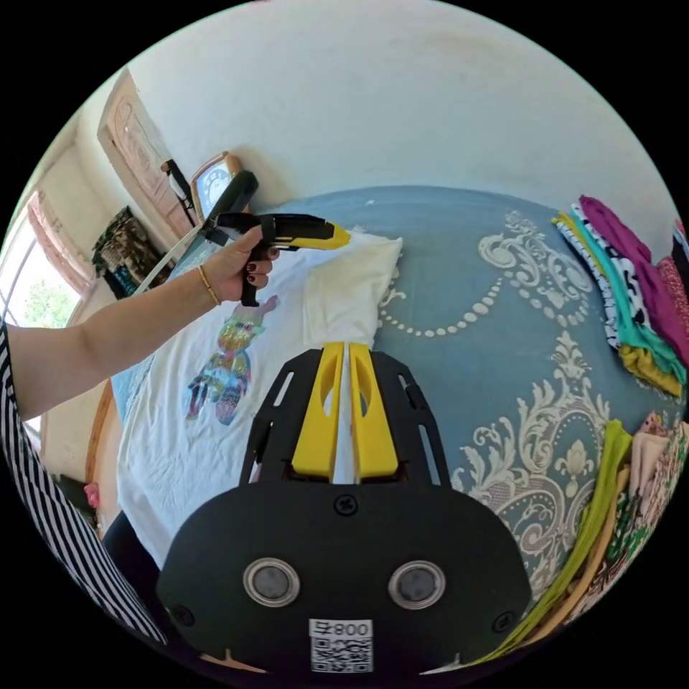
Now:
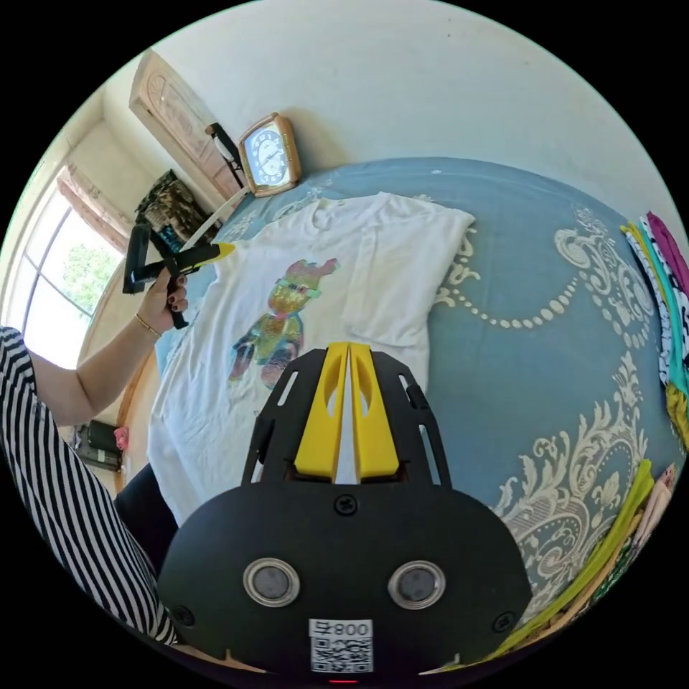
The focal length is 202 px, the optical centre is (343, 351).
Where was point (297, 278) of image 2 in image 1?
[243, 317]
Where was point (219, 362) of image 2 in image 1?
[176, 403]
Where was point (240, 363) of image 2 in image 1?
[195, 403]
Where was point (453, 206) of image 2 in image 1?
[384, 233]
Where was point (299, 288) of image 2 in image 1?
[245, 326]
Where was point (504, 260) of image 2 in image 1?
[430, 277]
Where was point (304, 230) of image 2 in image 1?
hidden
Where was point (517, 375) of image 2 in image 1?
[449, 379]
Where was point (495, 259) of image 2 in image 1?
[421, 277]
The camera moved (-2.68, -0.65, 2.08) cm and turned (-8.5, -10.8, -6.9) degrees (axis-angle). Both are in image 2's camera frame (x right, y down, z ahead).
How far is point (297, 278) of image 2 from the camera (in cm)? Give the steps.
Match in image 1: (243, 317)
Lens distortion: too large to triangulate
Depth by eye ~ 36.0 cm
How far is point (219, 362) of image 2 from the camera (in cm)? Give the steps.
Match in image 1: (176, 403)
Lens distortion: too large to triangulate
Depth by eye ~ 35.2 cm
